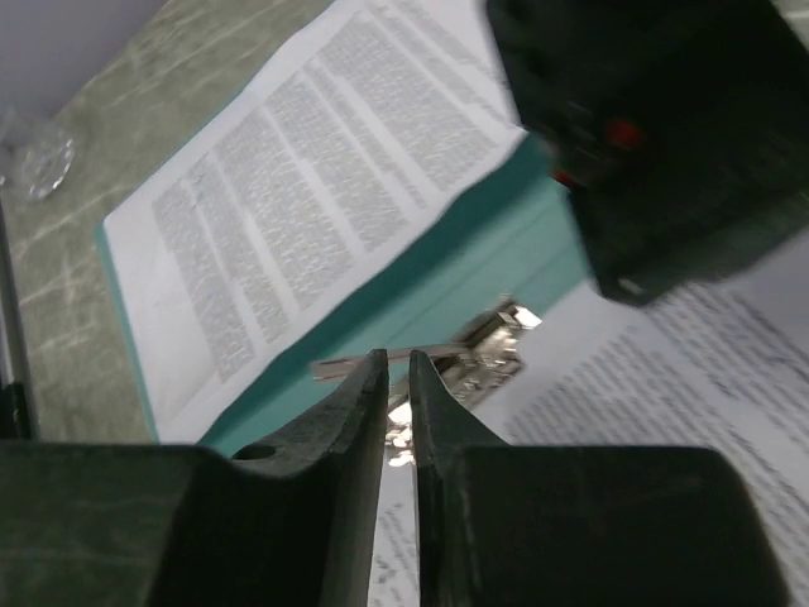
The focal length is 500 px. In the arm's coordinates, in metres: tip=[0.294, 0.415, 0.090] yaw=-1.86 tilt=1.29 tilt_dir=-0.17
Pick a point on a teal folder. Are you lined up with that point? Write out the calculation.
Teal folder: pixel (503, 239)
Spot straight below the gripper: (469, 404)
Error right in the image: about 0.019 m
Error up in the image: about 0.073 m
Image right, in the arm's axes = (cos(yaw), sin(yaw)) = (cos(-1.86), sin(-1.86)) = (-0.285, -0.958)
Image up, in the arm's axes = (-sin(yaw), cos(yaw)) = (0.958, -0.285)
Move = error right * image right + error up * image up = 0.019 * (-0.285, -0.958) + 0.073 * (0.958, -0.285) = (0.065, -0.039) m
Target = tip + move = (0.294, 0.415) + (0.065, -0.039) = (0.359, 0.376) m
Length of the move = sqrt(0.065^2 + (-0.039)^2) = 0.076 m
Lined up (within 0.02 m)? 0.076 >= 0.02, so no
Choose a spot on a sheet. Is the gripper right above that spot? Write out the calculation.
Sheet: pixel (377, 114)
Spot straight below the gripper: (469, 404)
Error right in the image: about -0.048 m
Error up in the image: about 0.168 m
Image right, in the arm's axes = (cos(yaw), sin(yaw)) = (cos(-1.86), sin(-1.86)) = (-0.285, -0.958)
Image up, in the arm's axes = (-sin(yaw), cos(yaw)) = (0.958, -0.285)
Move = error right * image right + error up * image up = -0.048 * (-0.285, -0.958) + 0.168 * (0.958, -0.285) = (0.175, -0.002) m
Target = tip + move = (0.294, 0.415) + (0.175, -0.002) = (0.469, 0.413) m
Length of the move = sqrt(0.175^2 + (-0.002)^2) = 0.175 m
Lined up (within 0.02 m)? 0.175 >= 0.02, so no
